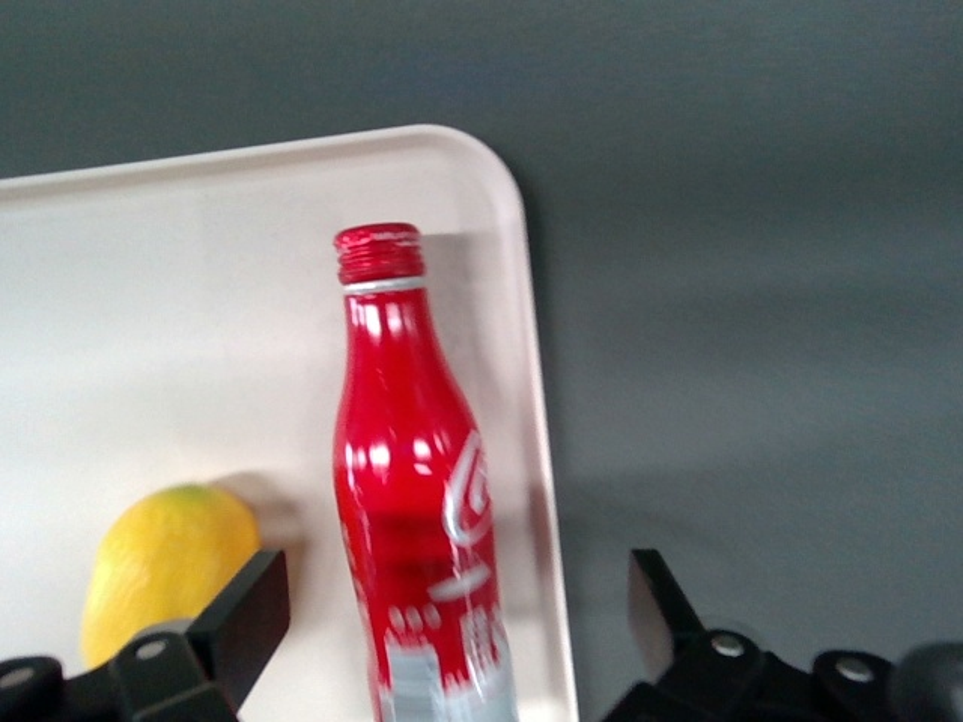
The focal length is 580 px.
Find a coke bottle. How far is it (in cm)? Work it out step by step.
Location: (414, 510)
Edges: (334, 487), (486, 467)
Size in pixels = √((486 - 334)² + (487 - 467)²) = 153 px
True size ≈ 4.6 cm
Depth = focal length · true size / size in pixels = 580 · 4.6 / 153 = 17.4 cm
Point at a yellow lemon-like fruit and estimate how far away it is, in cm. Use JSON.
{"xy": [158, 566], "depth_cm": 18.5}
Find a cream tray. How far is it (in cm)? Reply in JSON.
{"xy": [151, 301], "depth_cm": 22.2}
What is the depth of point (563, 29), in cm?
20.7
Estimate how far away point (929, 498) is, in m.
0.225
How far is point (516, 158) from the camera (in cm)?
21.3
